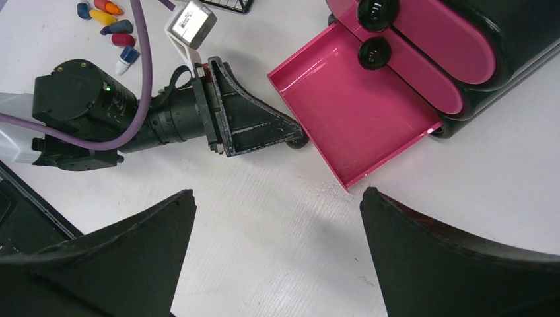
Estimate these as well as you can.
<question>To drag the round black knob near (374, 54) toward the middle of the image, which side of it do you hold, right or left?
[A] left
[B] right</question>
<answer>[A]</answer>
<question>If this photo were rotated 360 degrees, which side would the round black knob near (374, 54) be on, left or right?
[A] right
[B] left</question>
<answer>[A]</answer>
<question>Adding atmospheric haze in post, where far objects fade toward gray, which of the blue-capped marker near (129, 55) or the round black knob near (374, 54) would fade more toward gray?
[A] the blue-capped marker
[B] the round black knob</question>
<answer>[A]</answer>
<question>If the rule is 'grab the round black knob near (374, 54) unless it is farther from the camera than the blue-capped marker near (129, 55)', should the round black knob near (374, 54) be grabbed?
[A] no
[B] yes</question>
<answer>[B]</answer>
